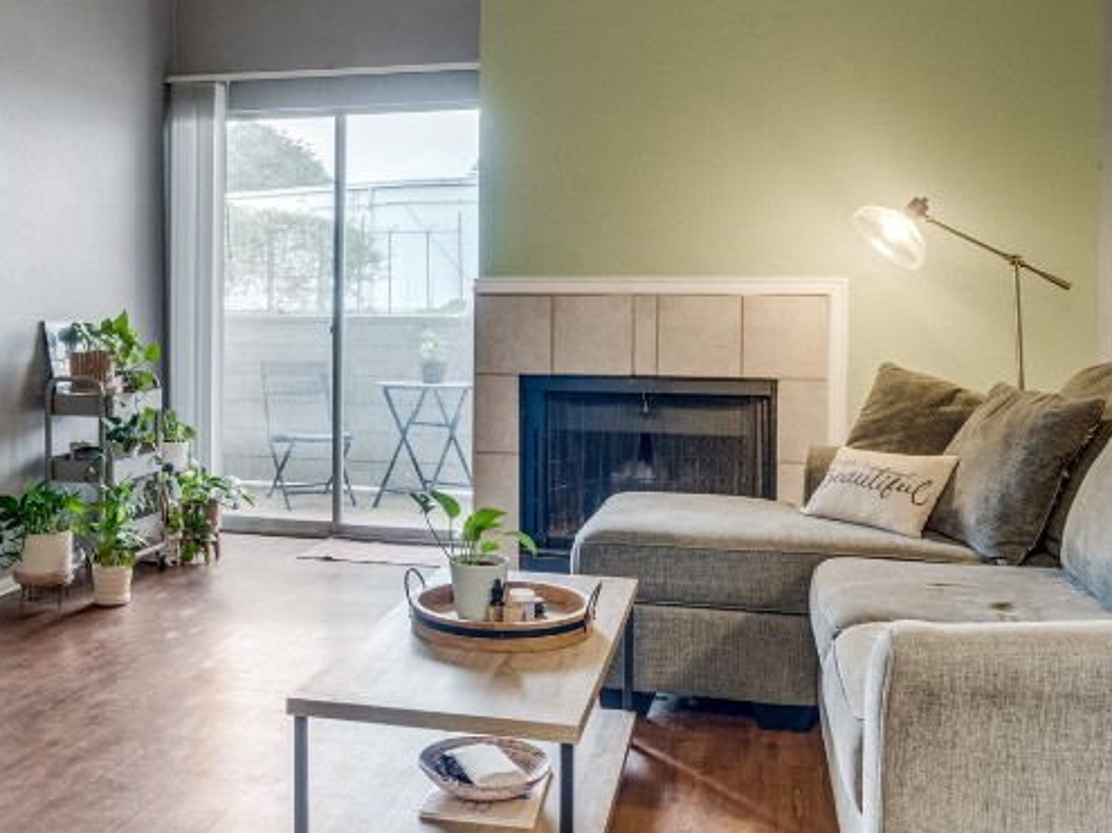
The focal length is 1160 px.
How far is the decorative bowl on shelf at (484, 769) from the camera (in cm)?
228.1
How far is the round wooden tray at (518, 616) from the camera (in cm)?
222.7
